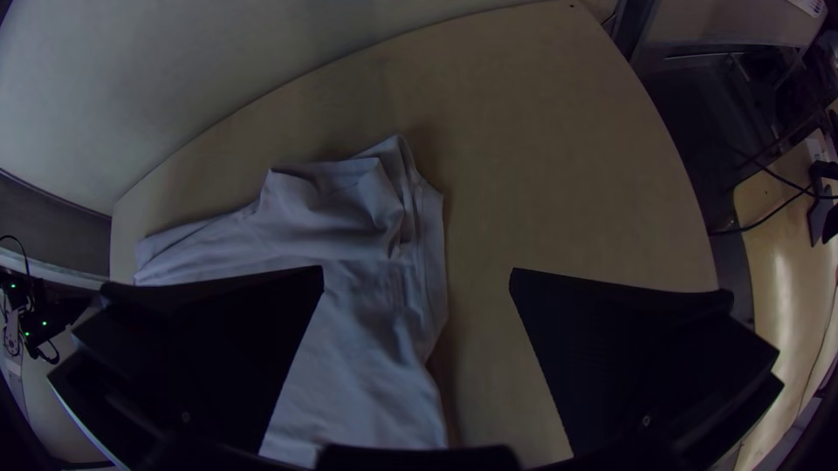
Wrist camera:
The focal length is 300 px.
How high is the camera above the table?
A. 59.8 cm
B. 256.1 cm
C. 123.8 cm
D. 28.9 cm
D
